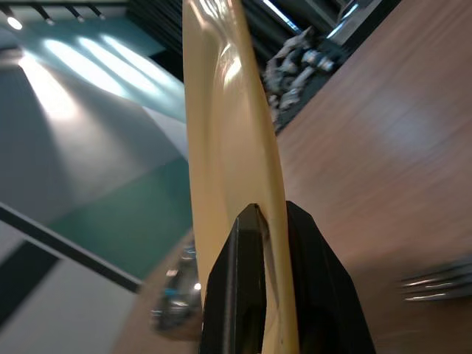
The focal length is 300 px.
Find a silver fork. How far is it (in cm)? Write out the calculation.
Pixel: (436, 283)
Opposite edges: (435, 266), (440, 299)
Size in the image = sqrt((440 - 435)^2 + (299 - 266)^2) = 33 px
True size: about 1.9 cm
Depth = focal length * true size / size in the image = 300 * 1.9 / 33 = 17.3 cm
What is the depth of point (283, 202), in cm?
8.0
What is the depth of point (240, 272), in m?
0.071
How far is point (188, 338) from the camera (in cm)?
37.0
